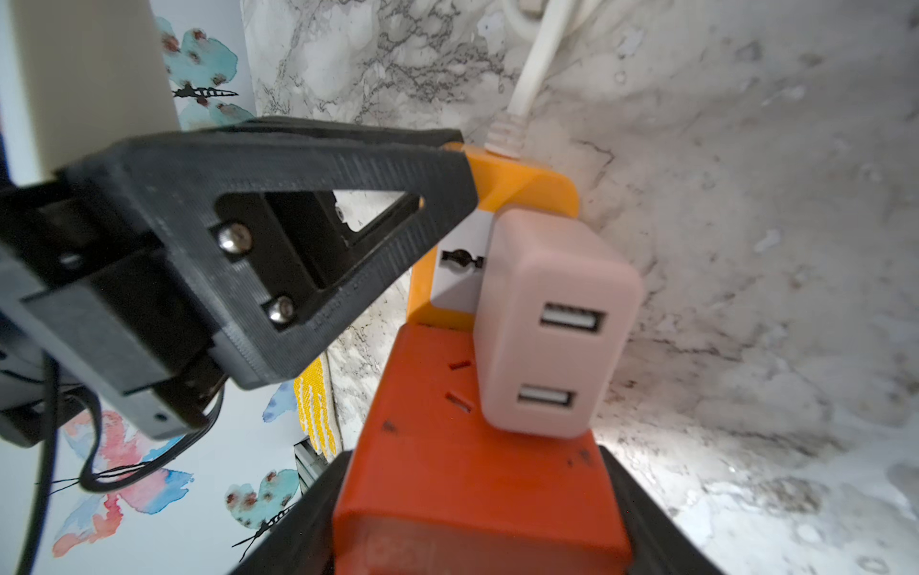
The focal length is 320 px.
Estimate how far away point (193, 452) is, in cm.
40.7
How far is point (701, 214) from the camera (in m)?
0.096
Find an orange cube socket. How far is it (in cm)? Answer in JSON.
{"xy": [461, 496], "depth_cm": 6.3}
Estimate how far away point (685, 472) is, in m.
0.110
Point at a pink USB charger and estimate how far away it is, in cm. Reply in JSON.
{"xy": [563, 292], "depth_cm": 6.3}
